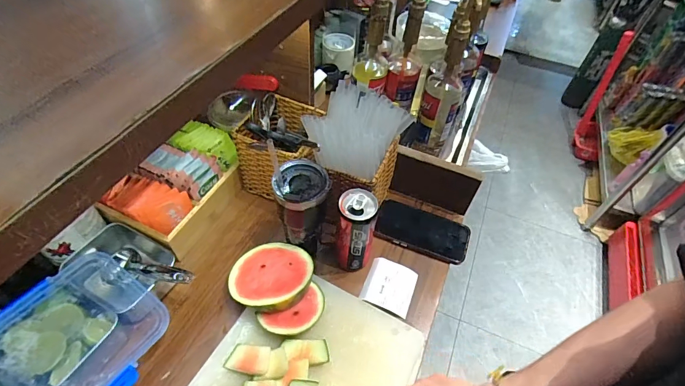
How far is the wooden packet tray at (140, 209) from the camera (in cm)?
62.5
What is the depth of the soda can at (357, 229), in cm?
55.0
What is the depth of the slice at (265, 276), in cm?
54.4
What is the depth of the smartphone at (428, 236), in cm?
64.5
